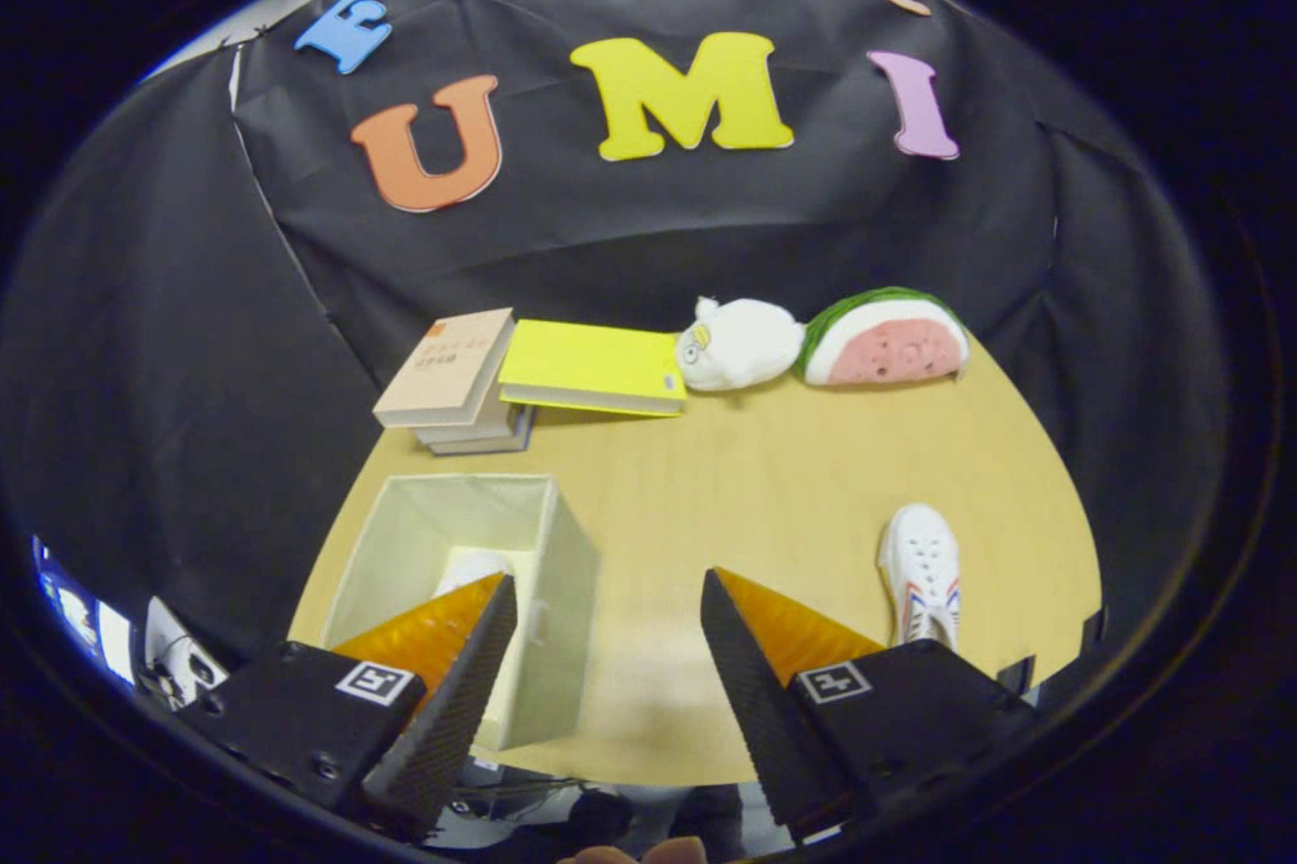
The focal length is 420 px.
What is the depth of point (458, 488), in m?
0.363
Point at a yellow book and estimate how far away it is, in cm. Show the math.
Pixel: (604, 369)
Endpoints: (504, 359), (679, 376)
Apparent size = √((679 − 504)² + (376 − 359)²) = 176 px
Physical size ≈ 25.0 cm
Distance = focal length × physical size ÷ apparent size = 420 × 25.0 ÷ 176 = 59.7 cm
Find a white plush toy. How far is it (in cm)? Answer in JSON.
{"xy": [740, 343], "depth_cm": 53.2}
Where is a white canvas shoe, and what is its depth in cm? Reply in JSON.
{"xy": [918, 543], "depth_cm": 30.9}
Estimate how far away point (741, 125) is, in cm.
46.1
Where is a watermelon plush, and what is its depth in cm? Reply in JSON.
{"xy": [890, 337], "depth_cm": 47.2}
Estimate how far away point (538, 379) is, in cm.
54.2
